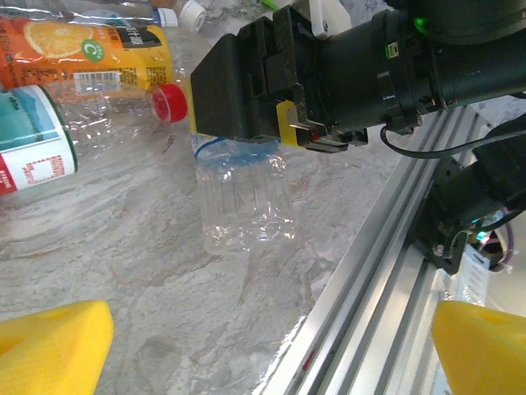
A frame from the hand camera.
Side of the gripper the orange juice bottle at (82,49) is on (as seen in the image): left
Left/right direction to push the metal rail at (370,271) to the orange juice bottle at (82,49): left.
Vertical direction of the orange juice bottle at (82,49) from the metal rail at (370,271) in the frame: up
